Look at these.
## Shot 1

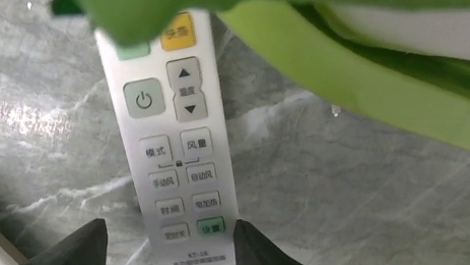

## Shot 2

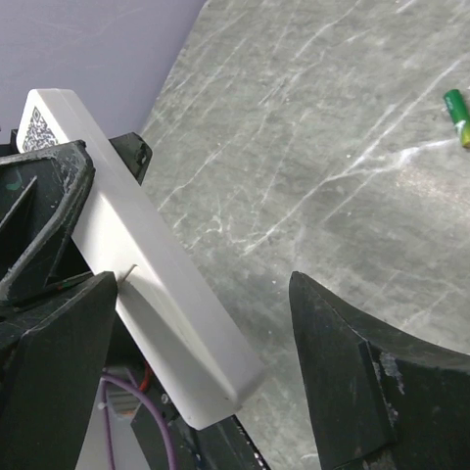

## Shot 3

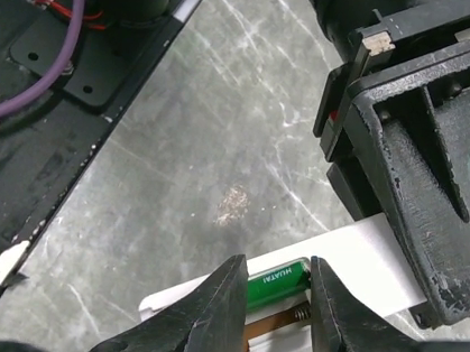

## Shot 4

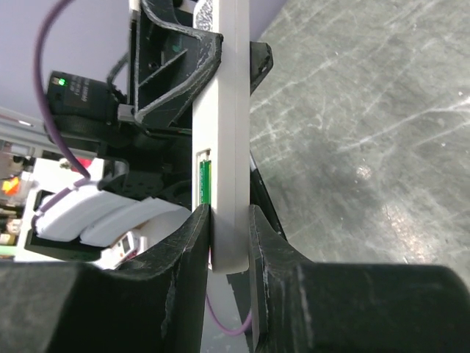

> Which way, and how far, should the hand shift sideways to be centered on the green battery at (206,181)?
For the green battery at (206,181): 1.2 cm to the left.
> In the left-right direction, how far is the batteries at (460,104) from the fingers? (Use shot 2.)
Estimate: 17.1 cm to the right.
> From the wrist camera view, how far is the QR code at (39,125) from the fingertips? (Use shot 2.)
Around 9.3 cm, I'd say.
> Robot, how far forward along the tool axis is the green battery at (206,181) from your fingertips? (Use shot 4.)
1.0 cm in the pointing direction.
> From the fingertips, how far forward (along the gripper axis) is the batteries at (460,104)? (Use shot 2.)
15.2 cm in the pointing direction.
